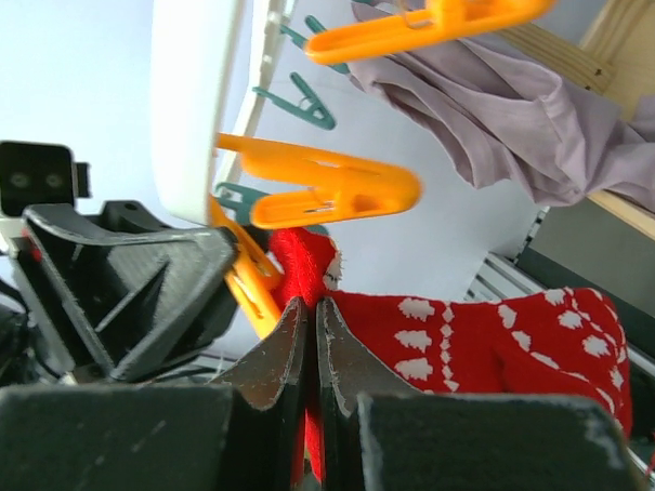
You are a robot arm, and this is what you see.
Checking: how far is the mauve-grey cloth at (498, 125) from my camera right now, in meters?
0.419 m
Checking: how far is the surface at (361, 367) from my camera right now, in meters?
0.086 m
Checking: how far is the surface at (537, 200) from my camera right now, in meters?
0.479 m
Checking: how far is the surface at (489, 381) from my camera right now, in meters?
0.151 m
